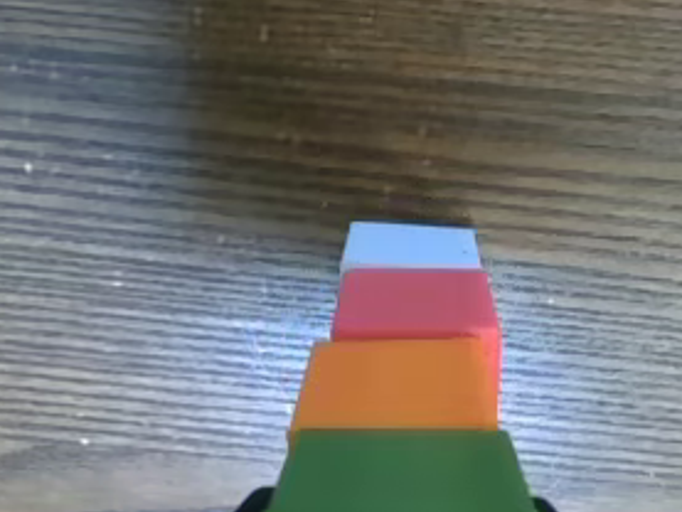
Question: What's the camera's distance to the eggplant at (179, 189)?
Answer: not in this picture

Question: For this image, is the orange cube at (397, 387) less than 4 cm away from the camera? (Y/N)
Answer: N

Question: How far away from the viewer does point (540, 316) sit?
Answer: 17.3 cm

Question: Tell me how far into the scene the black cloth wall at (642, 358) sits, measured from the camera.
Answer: not visible

